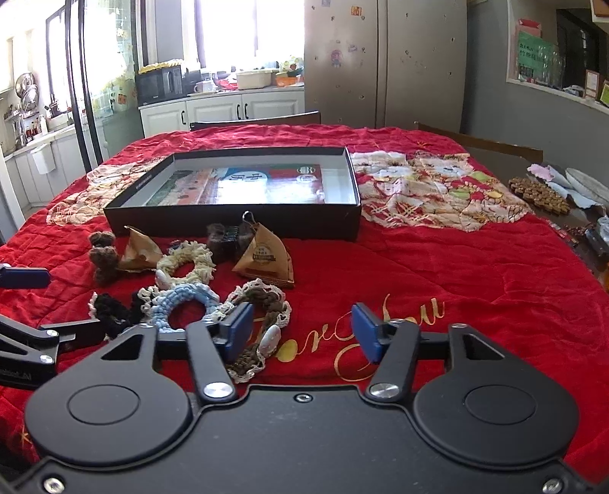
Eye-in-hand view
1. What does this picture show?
A robot gripper faces a table with a red quilted cover, on which sit a shallow black box, several hair ties and other small items, with a kitchen area behind.
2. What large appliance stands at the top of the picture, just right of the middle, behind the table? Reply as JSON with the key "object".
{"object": "refrigerator"}
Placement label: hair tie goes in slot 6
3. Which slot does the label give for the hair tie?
The label gives slot 6.
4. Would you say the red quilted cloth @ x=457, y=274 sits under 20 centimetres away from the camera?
No
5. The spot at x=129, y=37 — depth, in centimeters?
158.4 centimetres
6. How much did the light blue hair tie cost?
Can't tell from the photo.
